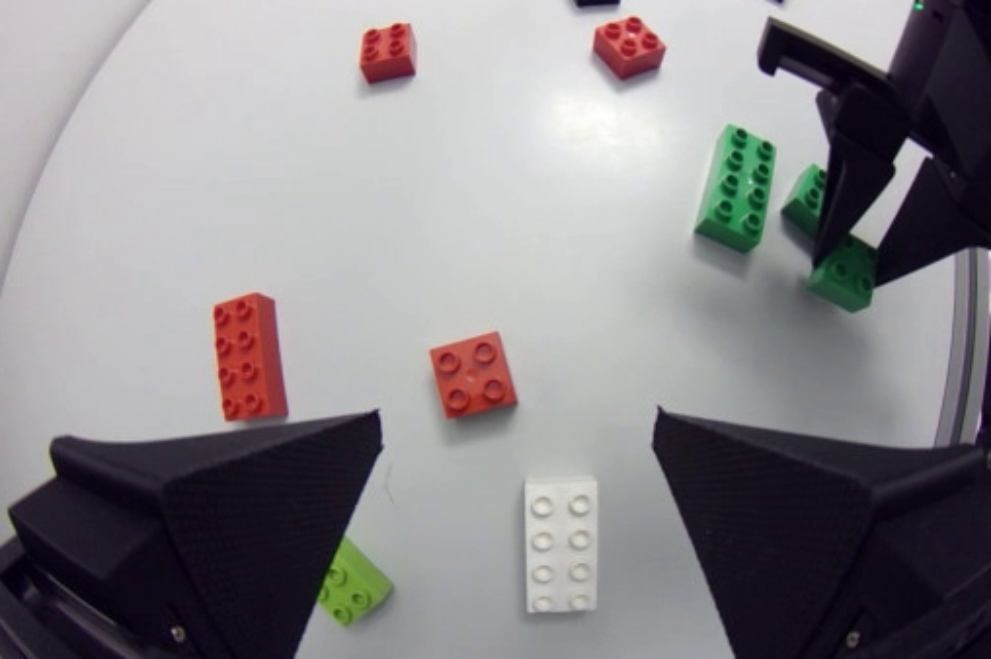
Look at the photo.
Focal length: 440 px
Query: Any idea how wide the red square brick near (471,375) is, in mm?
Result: Best guess: 31 mm.
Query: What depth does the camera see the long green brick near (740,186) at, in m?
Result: About 0.198 m from the camera.
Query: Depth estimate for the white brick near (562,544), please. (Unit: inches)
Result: It's about 6.7 in away.
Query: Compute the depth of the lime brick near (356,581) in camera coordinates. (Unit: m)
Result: I'd say 0.169 m.
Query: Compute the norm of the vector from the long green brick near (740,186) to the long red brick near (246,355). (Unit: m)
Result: I'd say 0.263 m.
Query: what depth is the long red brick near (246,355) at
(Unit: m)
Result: It's about 0.193 m away.
